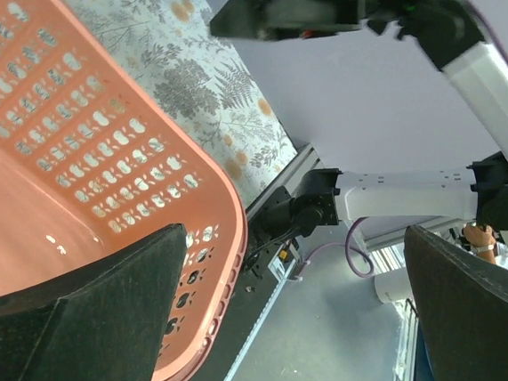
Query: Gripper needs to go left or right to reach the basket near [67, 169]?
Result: My answer: left.
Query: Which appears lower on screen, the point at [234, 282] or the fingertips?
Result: In the picture, the point at [234, 282] appears lower than the fingertips.
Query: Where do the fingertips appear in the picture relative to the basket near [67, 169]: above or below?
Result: In the picture, the fingertips are below the basket near [67, 169].
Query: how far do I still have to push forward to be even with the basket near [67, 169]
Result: The basket near [67, 169]: 15.8 centimetres.
